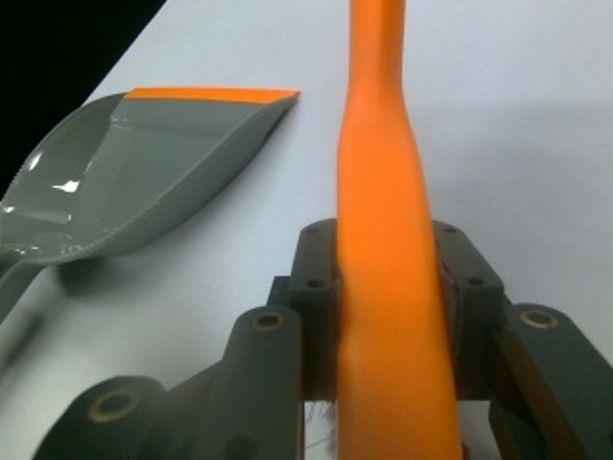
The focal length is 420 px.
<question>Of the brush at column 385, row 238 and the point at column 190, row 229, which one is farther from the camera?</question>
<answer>point at column 190, row 229</answer>
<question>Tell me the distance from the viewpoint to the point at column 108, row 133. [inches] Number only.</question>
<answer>12.8</answer>
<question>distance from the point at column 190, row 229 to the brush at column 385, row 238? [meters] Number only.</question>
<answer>0.162</answer>
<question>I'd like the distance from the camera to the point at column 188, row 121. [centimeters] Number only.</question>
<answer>27.5</answer>
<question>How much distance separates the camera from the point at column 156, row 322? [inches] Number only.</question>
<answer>8.0</answer>
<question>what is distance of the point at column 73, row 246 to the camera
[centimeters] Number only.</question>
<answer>25.4</answer>
